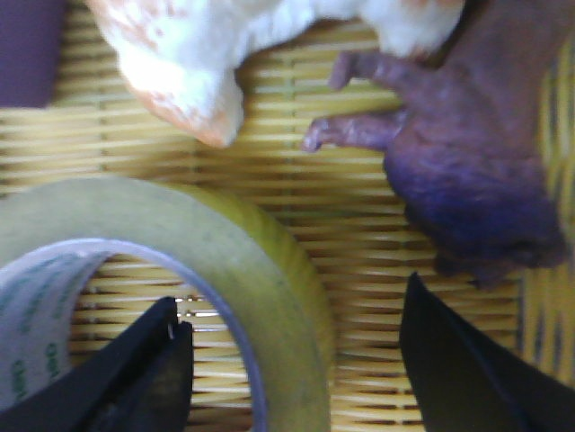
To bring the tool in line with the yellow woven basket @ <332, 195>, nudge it right.
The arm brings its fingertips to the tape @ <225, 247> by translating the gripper 0.016 m to the left, 0.027 m up and 0.008 m back.
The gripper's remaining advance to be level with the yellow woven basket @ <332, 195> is 0.043 m.
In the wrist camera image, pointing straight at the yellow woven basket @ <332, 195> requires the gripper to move up.
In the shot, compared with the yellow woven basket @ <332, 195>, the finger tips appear lower.
